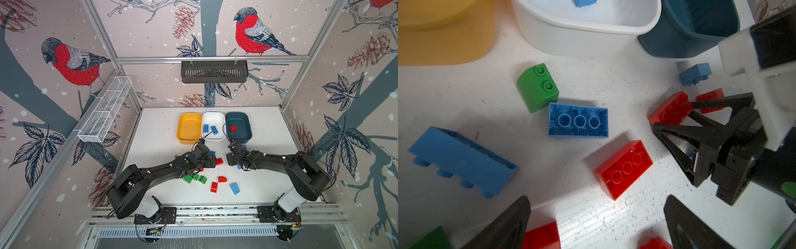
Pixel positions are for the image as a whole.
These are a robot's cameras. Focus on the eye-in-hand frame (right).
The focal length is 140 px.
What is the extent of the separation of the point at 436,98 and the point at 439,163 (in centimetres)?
6.5

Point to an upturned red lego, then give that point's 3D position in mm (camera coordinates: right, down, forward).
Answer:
(622,169), at (29, 47, 157)

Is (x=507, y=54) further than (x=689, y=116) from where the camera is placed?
No

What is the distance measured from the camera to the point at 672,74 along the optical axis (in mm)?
243

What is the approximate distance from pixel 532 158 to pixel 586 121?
6.7 cm

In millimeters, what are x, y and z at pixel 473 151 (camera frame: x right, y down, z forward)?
(-94, 19, 106)

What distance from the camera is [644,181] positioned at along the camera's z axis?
0.19 metres

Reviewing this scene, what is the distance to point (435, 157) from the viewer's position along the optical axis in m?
0.10

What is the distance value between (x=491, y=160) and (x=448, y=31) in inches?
3.51

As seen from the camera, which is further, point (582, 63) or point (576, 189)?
point (582, 63)

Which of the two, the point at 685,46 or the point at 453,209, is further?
the point at 685,46

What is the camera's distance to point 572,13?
0.19 metres

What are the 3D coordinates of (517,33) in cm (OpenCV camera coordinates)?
(-9.2, -9.9, 16.0)

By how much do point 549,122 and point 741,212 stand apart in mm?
350

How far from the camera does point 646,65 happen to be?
0.22 meters

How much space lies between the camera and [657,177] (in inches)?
7.81

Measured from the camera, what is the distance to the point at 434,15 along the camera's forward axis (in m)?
0.08

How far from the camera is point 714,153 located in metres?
0.12
